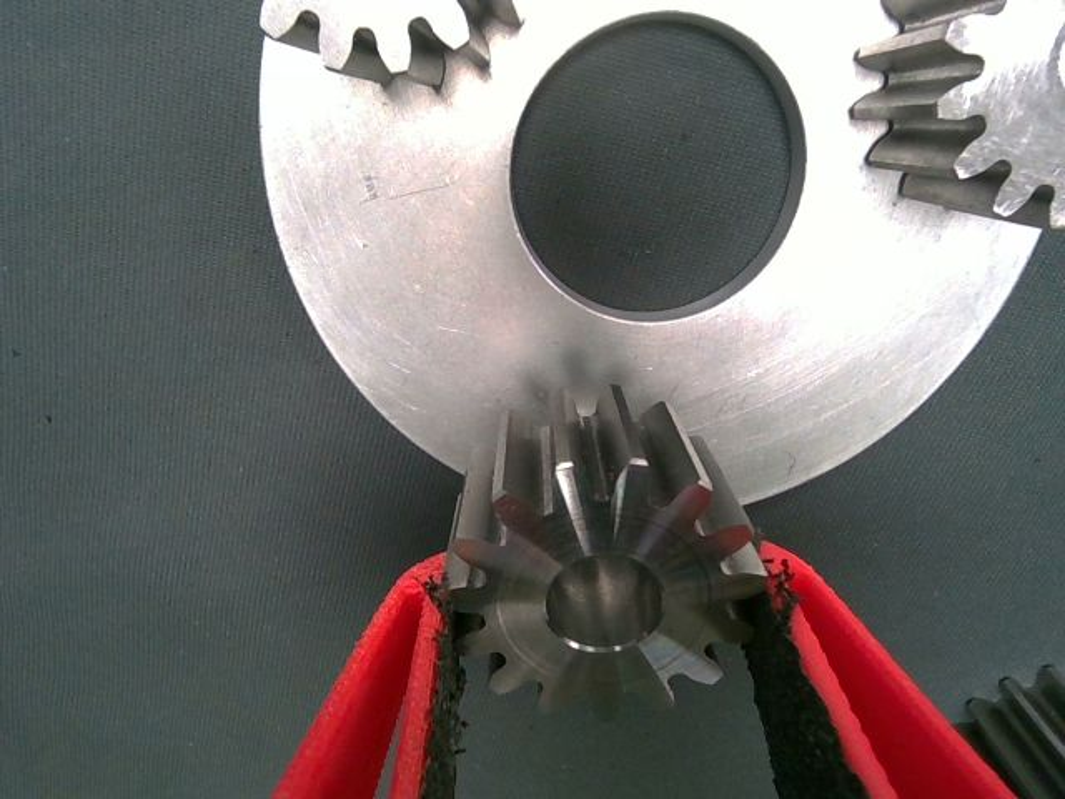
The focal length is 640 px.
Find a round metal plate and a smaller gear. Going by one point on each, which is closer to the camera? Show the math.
Round metal plate: pixel (796, 365), depth ≈ 12.1 cm
Smaller gear: pixel (601, 558), depth ≈ 8.1 cm
Depths: 8.1 < 12.1
Answer: smaller gear
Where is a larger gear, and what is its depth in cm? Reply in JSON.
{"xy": [970, 99], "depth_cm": 7.9}
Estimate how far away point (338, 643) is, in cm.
15.9
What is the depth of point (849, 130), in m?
0.105
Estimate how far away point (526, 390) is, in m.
0.124
